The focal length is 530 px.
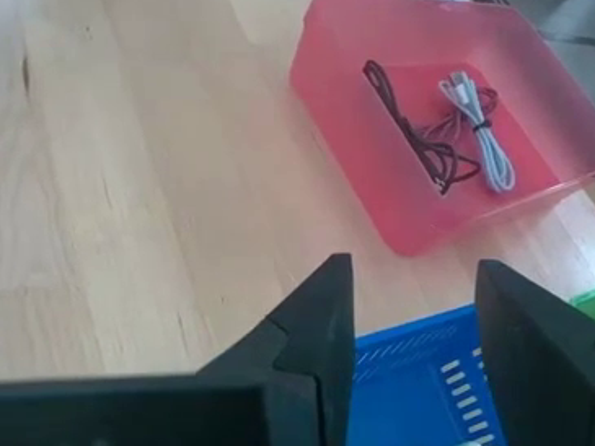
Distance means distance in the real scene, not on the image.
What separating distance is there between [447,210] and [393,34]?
19.7 centimetres

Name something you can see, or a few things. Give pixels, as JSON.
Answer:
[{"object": "grey cable", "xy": [480, 131]}, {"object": "dark red cord", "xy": [411, 126]}]

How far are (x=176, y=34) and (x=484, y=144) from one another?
25.0cm

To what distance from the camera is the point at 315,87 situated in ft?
1.203

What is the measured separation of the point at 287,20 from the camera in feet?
1.413

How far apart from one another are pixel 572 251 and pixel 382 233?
199 millimetres

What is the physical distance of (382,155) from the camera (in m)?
0.323

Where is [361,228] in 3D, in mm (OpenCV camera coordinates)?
(42, 4, 344)

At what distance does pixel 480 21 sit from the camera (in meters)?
0.471

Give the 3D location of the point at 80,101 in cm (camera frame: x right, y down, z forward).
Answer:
(-11.8, -6.8, 31.1)

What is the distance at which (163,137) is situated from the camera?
32.1 cm

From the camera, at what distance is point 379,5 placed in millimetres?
384

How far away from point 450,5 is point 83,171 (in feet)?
1.044

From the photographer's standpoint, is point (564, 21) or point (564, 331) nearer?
point (564, 331)

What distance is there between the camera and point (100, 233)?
0.901ft

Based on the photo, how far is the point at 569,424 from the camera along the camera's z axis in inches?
2.63

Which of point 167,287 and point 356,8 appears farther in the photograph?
point 356,8

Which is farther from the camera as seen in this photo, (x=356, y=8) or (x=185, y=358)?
(x=356, y=8)
